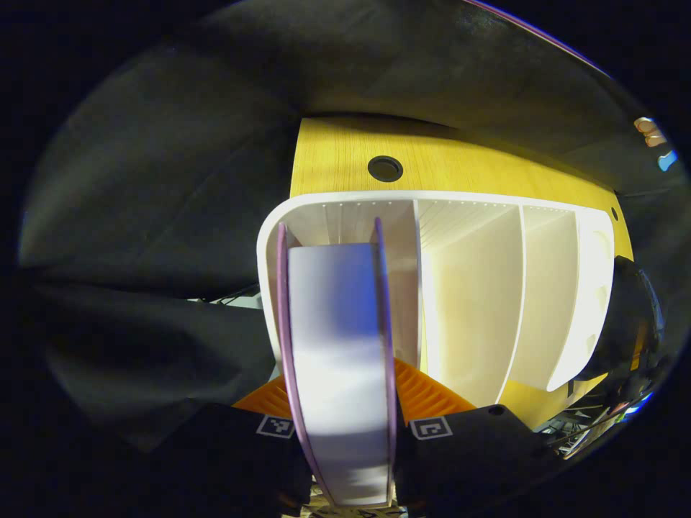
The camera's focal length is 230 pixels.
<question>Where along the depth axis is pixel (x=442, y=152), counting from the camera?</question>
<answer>Approx. 34.0 centimetres.</answer>
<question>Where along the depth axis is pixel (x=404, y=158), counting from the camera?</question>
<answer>Approx. 33.7 centimetres.</answer>
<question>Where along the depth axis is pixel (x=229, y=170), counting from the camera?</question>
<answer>Approx. 29.2 centimetres.</answer>
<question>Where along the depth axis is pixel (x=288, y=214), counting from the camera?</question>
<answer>Approx. 11.0 centimetres.</answer>
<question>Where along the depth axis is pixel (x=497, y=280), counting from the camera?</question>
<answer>Approx. 15.7 centimetres.</answer>
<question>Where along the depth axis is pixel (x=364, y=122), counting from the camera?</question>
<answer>Approx. 34.1 centimetres.</answer>
